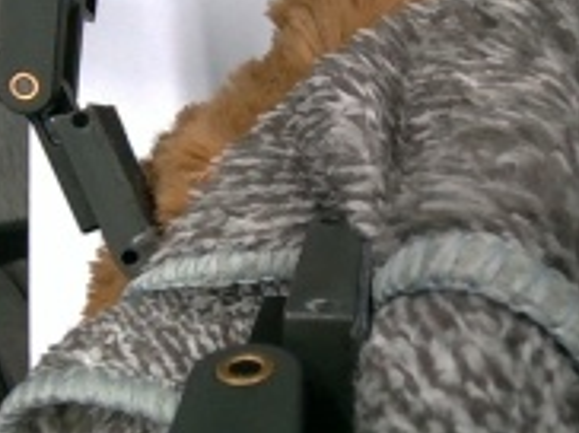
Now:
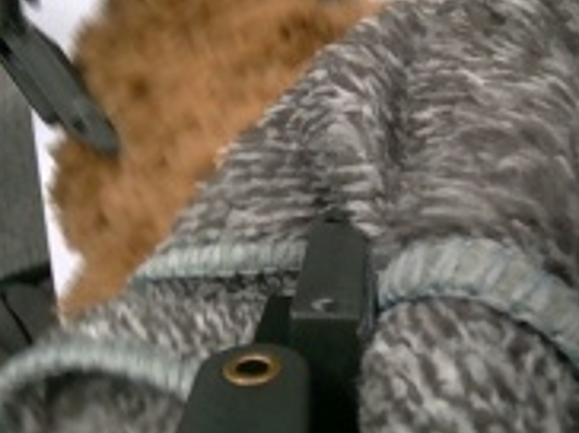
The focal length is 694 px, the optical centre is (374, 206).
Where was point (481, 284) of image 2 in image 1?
moved
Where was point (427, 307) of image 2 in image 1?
moved
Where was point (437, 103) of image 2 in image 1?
moved
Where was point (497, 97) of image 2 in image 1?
moved
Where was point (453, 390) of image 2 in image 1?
moved
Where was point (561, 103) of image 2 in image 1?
moved
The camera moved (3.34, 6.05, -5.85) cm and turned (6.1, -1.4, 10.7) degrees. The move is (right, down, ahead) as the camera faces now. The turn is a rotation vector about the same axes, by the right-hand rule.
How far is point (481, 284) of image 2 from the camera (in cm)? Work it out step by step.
In image 1: it moved, so can't triangulate
Depth ~ 7.4 cm
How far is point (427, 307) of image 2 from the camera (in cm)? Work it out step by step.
In image 1: it moved, so can't triangulate
Depth ~ 7.5 cm
